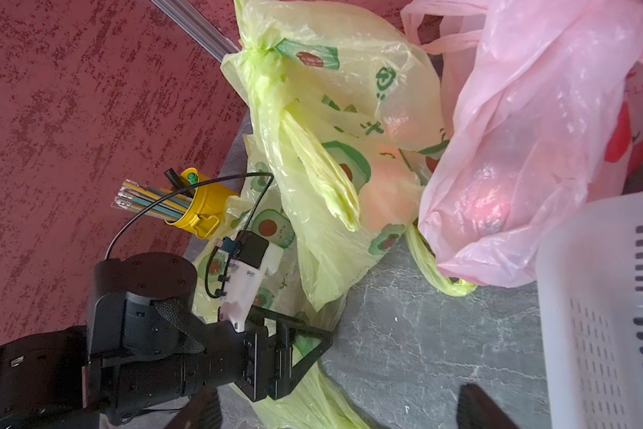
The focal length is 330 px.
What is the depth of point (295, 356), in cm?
35.0
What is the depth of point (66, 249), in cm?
58.0
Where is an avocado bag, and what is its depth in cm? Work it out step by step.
Pixel: (333, 81)
Opposite edges: (254, 132), (432, 66)
Size in pixels = sqrt((432 - 254)**2 + (132 - 66)**2) = 190 px
Physical size ~ 14.1 cm
Distance = focal length * physical size / size in pixels = 330 * 14.1 / 190 = 24.5 cm
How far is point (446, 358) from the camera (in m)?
0.313
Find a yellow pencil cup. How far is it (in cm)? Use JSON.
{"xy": [199, 221], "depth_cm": 50.7}
